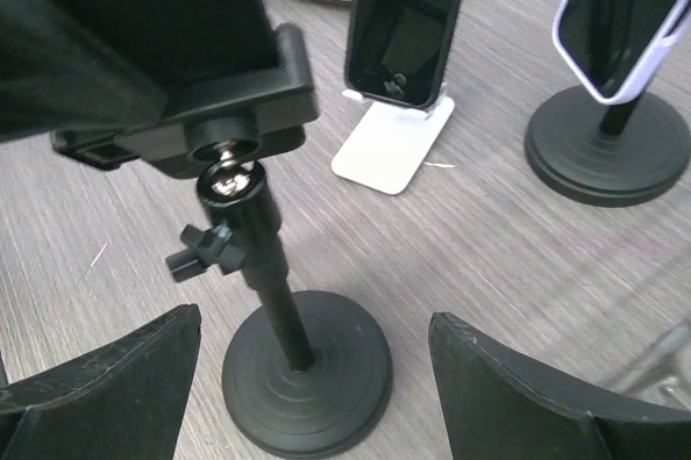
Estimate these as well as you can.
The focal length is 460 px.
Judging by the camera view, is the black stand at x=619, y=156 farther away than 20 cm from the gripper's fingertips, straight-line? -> Yep.
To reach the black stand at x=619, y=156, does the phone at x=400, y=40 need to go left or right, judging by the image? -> Right.
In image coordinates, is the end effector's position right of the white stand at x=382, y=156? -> Nope.
